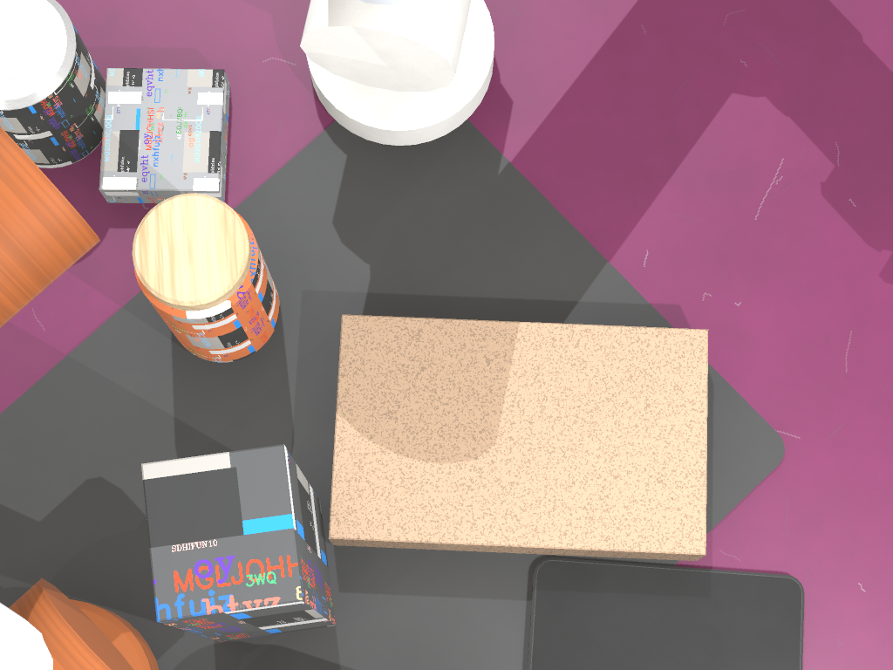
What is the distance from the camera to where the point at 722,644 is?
0.958 meters

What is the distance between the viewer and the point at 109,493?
0.987 metres

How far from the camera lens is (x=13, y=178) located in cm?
74.8

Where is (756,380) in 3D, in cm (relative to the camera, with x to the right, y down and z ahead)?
(18.4, 2.7, 100.1)

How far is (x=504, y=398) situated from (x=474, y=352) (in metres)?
0.032

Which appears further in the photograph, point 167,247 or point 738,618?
point 738,618

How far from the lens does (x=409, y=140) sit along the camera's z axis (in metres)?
1.020

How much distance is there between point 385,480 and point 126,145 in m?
0.257

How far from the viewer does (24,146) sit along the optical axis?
3.252 feet

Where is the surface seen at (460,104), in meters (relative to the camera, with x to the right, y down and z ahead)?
(0.009, -0.137, 1.004)

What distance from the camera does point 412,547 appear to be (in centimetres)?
97.0

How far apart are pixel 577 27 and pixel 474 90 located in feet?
0.299

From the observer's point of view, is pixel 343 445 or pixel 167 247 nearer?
pixel 167 247

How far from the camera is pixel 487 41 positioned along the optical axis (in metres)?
1.011

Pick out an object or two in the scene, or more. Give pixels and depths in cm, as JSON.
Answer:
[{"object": "box", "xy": [521, 438], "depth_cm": 95.3}]

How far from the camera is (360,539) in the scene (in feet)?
3.089

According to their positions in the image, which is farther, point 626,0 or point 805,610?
point 626,0

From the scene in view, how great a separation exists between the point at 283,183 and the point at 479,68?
0.452 feet
